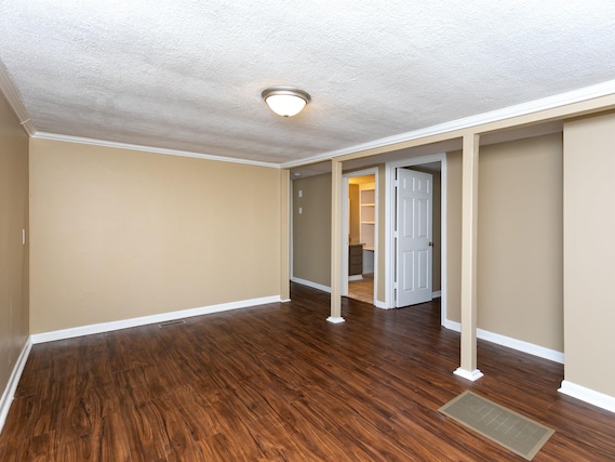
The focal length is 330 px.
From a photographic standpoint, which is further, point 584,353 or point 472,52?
point 584,353

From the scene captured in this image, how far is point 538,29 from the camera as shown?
1545 mm

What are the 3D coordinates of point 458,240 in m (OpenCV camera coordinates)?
(1.92, 0.12, 4.09)

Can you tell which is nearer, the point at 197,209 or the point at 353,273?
the point at 197,209

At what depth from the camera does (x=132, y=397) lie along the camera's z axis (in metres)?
2.64

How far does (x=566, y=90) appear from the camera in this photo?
86.5 inches

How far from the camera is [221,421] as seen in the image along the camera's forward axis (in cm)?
231

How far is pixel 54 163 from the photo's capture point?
3.83 metres

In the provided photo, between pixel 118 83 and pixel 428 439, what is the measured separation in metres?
3.12

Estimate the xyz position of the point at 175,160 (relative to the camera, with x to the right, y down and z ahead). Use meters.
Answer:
(-1.80, -0.96, 4.59)

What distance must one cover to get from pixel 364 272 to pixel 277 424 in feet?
20.7

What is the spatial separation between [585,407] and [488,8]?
9.19ft

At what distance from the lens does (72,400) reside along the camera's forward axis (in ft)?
8.54

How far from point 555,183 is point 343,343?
274 cm

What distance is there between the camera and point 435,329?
4.11 metres

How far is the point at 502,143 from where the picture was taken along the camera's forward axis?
3.58 metres

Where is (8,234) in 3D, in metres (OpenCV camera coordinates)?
(-2.25, 0.02, 2.58)

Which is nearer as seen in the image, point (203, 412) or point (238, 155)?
point (203, 412)

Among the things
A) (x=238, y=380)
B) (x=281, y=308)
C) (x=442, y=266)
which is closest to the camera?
(x=238, y=380)

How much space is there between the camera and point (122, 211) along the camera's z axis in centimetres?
426

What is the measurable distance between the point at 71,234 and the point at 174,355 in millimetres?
1922

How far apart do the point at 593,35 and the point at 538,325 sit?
9.16 ft

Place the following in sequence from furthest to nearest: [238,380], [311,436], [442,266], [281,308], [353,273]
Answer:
[353,273] → [281,308] → [442,266] → [238,380] → [311,436]
